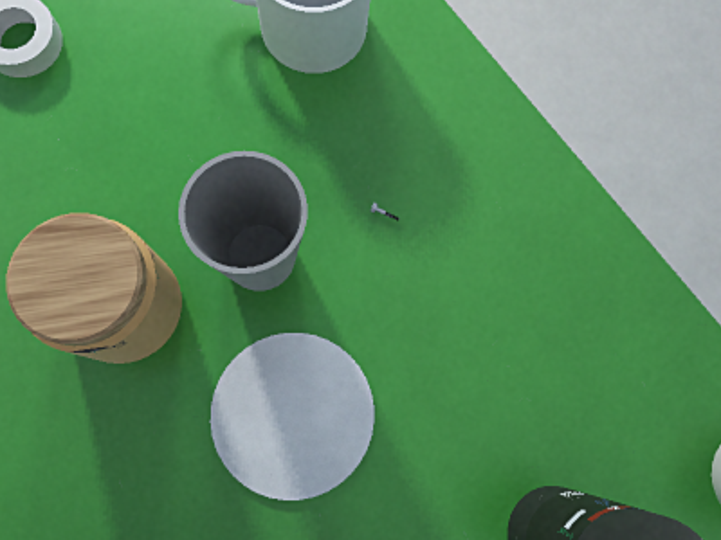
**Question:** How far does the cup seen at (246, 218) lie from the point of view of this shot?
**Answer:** 18.1 inches.

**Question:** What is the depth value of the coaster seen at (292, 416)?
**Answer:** 17.8 inches.

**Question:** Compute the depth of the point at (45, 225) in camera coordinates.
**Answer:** 14.5 inches.

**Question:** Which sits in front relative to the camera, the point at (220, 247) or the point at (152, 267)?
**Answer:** The point at (152, 267).

